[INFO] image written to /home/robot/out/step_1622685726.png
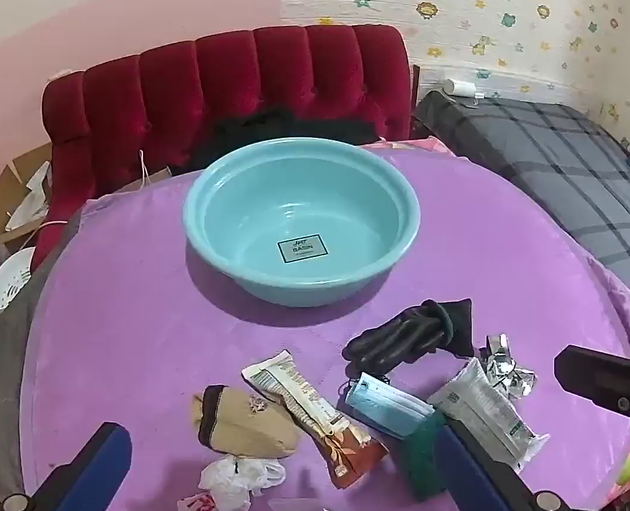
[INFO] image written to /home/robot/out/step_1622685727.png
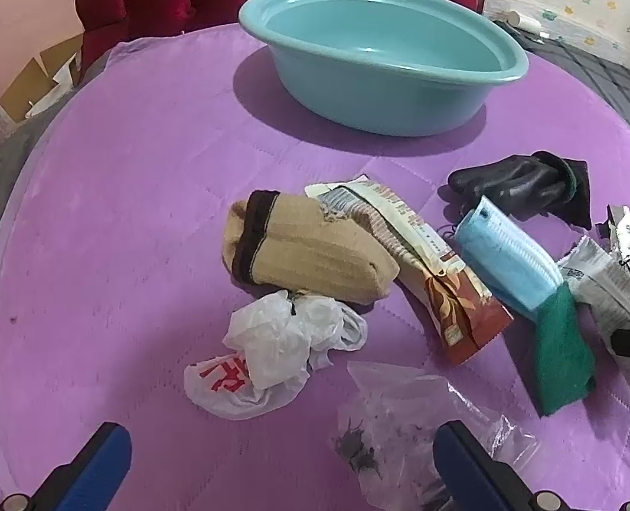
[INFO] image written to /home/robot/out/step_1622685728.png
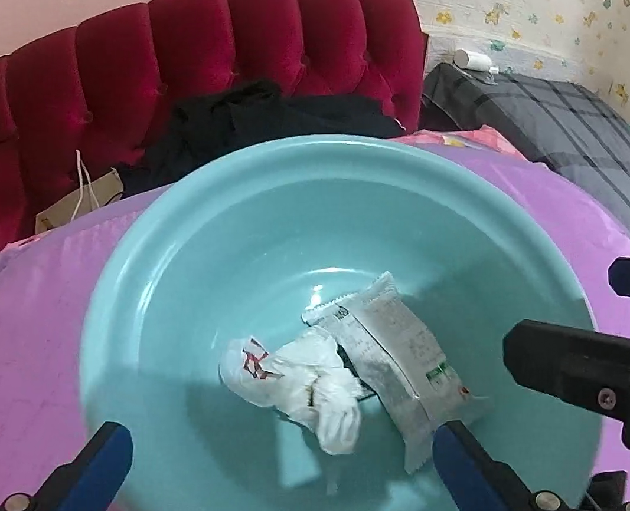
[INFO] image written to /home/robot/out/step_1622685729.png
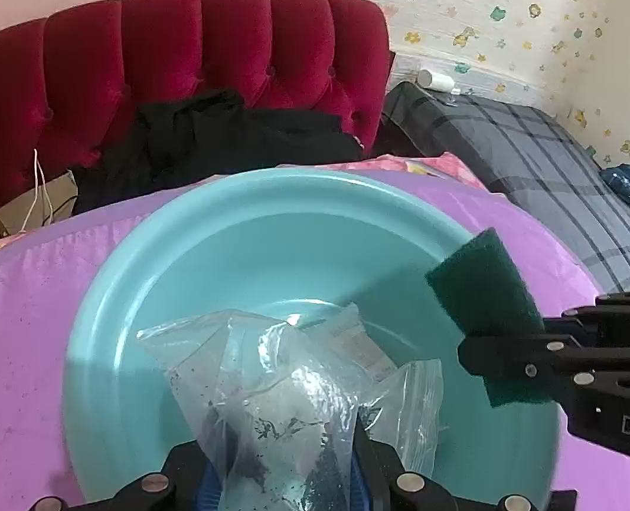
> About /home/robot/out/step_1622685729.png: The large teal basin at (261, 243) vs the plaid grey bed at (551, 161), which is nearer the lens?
The large teal basin.
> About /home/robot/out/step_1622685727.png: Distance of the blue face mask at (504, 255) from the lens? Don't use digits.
Twenty-one centimetres.
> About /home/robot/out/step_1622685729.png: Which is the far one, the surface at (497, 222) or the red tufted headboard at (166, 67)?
The red tufted headboard at (166, 67).
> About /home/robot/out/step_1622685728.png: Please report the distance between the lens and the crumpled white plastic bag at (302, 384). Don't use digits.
Eighteen centimetres.
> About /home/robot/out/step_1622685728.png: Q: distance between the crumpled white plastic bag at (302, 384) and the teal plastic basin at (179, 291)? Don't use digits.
Nine centimetres.
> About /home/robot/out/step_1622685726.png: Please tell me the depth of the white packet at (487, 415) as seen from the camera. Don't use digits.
Thirty centimetres.
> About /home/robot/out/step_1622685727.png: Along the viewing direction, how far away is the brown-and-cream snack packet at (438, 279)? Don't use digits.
Twenty centimetres.
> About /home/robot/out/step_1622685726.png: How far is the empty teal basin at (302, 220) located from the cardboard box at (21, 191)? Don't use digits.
One hundred twenty-three centimetres.
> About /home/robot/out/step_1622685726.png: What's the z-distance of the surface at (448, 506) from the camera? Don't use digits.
Twenty-seven centimetres.
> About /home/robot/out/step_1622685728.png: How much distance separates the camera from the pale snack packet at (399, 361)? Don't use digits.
Twenty centimetres.
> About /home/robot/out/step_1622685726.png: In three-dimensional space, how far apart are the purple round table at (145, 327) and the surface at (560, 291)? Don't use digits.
Fifty-seven centimetres.
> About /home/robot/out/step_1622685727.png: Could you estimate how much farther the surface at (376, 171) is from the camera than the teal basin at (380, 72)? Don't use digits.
Seven centimetres.
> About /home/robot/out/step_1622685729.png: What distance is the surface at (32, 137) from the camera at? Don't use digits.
Sixty-one centimetres.
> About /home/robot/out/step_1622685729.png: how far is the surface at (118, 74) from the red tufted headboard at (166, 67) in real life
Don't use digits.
Eleven centimetres.
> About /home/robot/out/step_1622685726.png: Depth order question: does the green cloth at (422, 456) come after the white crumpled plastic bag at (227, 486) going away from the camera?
Yes.
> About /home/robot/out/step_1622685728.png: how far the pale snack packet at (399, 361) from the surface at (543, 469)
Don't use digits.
Ten centimetres.
